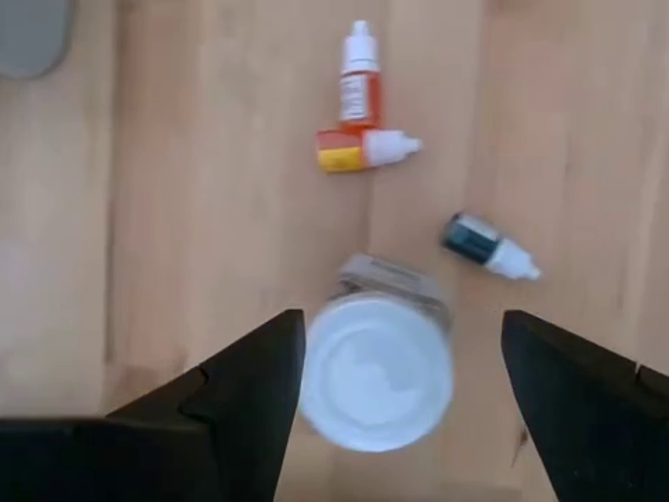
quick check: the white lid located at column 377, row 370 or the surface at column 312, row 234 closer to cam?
The white lid located at column 377, row 370

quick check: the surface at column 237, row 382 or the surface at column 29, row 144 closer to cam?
The surface at column 237, row 382

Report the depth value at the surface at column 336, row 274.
Approximately 9.2 in

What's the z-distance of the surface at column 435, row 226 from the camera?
Approximately 8.9 in

